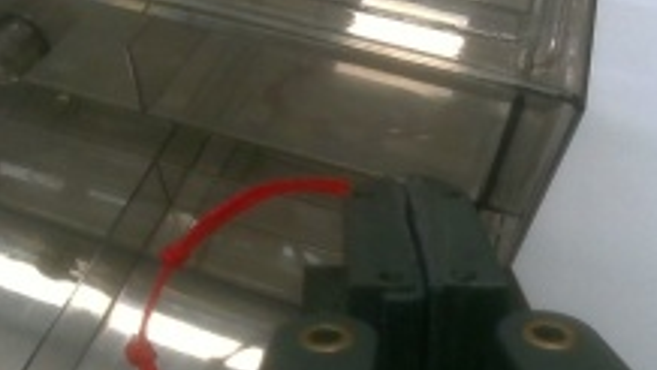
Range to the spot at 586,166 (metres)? 0.226 m
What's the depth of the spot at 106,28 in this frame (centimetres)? 12.4 cm
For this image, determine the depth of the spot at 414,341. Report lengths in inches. 3.1 in
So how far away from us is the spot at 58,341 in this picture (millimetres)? 177 mm
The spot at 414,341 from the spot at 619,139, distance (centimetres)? 18.7 cm
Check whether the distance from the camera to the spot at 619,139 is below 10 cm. no
